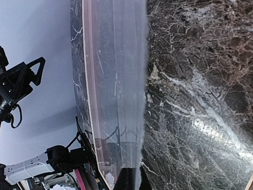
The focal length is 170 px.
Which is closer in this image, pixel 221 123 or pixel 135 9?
pixel 221 123

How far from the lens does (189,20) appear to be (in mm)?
106

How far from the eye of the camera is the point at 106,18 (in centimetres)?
24.2

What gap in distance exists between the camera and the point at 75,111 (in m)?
0.731

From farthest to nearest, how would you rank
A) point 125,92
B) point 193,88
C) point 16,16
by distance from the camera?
point 16,16
point 125,92
point 193,88

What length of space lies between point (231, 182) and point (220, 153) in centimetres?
2.3

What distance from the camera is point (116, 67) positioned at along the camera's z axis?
23.4 cm

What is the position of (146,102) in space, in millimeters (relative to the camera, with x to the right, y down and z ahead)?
(21, 9, 181)

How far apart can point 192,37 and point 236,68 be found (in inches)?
1.58

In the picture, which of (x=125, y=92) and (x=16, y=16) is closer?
(x=125, y=92)

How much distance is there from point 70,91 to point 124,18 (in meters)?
0.556

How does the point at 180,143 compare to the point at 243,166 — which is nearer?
the point at 243,166

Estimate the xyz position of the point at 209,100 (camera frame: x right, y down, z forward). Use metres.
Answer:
(0.056, 0.004, 0.105)

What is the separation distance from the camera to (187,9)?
0.345 ft

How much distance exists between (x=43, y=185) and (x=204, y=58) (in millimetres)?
1377

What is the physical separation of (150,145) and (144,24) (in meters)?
0.132

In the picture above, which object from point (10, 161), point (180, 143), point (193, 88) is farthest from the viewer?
point (10, 161)

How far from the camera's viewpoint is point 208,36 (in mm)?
96

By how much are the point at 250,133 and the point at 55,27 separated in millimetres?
662

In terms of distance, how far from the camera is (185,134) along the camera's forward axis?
13.2 cm

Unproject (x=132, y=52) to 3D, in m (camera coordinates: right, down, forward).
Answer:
(0.007, -0.048, 0.188)

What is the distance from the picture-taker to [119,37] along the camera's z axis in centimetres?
21.2

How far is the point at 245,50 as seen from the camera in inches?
2.92
